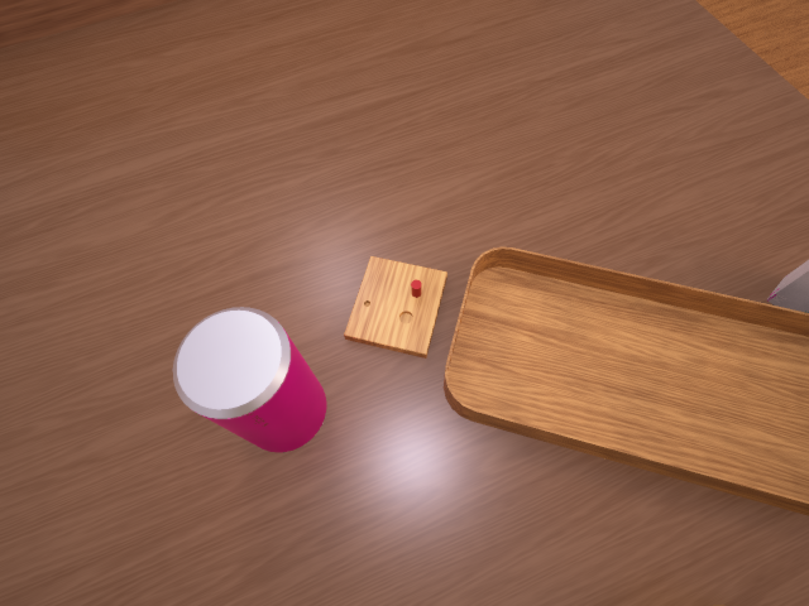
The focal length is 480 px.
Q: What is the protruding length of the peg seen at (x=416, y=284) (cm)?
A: 1.6
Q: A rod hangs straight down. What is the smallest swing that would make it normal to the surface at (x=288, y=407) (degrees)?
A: 90
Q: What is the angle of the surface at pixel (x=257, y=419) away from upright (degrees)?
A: 0
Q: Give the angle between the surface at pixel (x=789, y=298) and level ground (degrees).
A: 90
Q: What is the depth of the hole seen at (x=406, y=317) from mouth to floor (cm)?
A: 0.5
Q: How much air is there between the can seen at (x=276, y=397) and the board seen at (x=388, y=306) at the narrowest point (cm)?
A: 4.0
